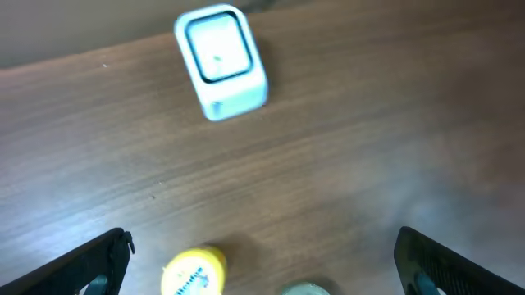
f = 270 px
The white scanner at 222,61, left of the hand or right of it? left
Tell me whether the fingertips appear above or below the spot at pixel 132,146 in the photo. Below
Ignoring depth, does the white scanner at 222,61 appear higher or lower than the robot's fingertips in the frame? Higher
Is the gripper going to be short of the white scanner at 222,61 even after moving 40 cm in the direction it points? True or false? False
